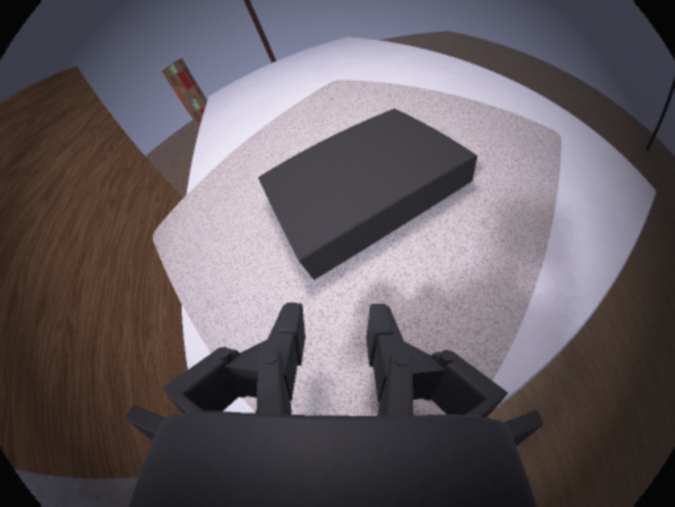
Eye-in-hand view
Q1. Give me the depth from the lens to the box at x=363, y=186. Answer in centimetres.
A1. It's 14.9 centimetres away.

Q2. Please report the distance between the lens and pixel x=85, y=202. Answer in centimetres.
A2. The depth is 33.0 centimetres.

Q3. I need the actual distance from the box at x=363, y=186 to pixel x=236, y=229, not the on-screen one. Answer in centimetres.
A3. Approximately 11.9 centimetres.

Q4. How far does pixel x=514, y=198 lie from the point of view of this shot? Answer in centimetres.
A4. About 14.5 centimetres.

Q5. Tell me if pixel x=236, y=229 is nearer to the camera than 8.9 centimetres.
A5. no

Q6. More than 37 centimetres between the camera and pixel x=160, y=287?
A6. yes

